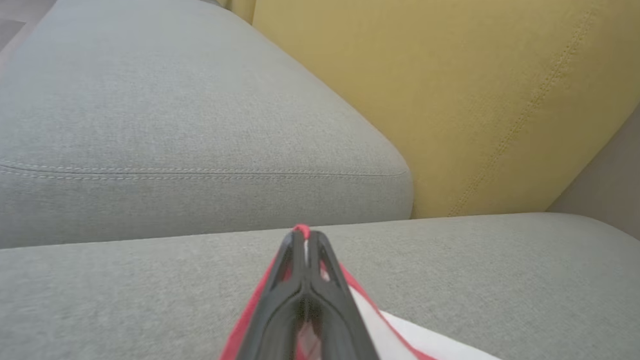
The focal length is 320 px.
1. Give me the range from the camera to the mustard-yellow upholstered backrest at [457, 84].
approximately 50.2 centimeters
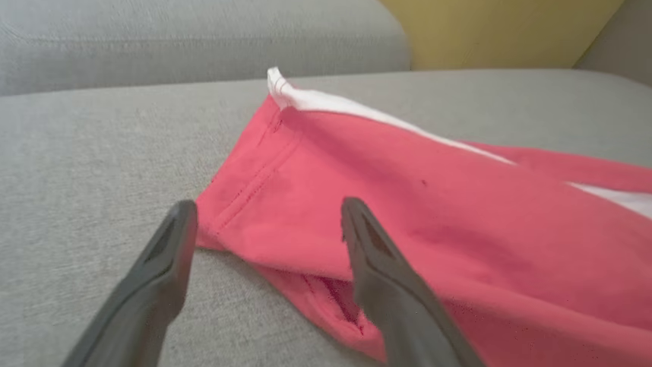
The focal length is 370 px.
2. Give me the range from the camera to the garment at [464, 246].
approximately 16.8 centimeters
